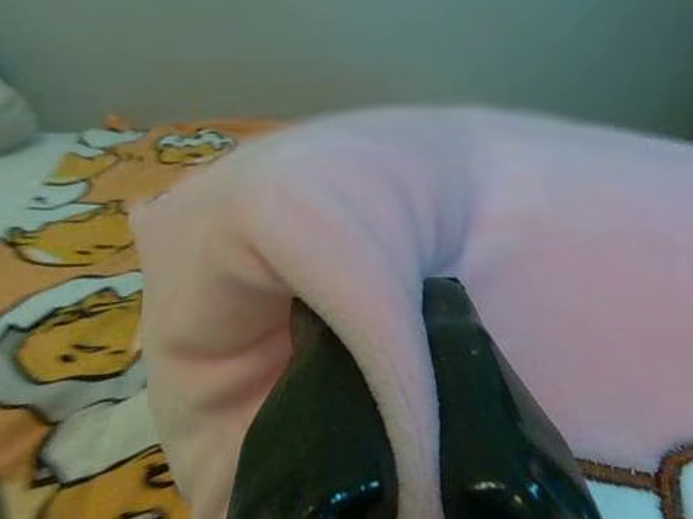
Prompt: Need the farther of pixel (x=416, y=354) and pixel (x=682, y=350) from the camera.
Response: pixel (x=682, y=350)

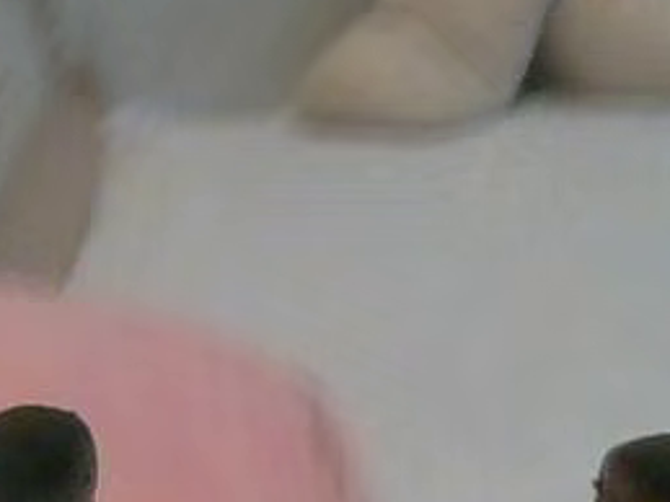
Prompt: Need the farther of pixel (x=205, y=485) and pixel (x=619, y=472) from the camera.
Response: pixel (x=205, y=485)

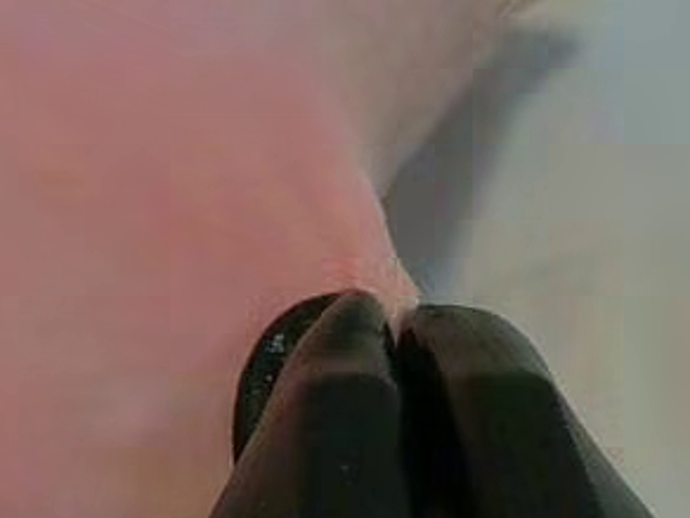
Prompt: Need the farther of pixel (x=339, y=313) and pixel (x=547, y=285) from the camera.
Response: pixel (x=547, y=285)

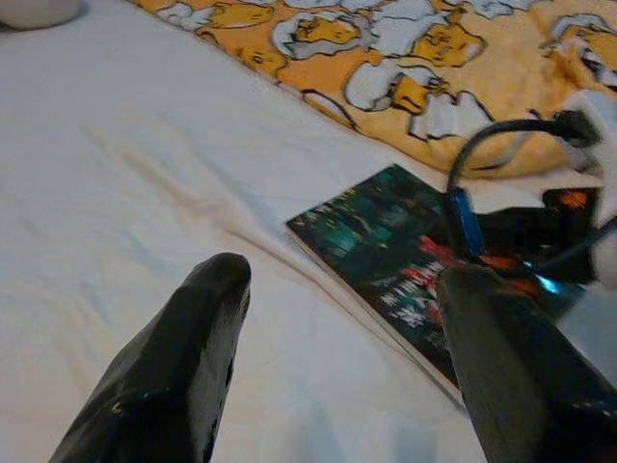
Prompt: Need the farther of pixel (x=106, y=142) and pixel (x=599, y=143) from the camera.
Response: pixel (x=106, y=142)

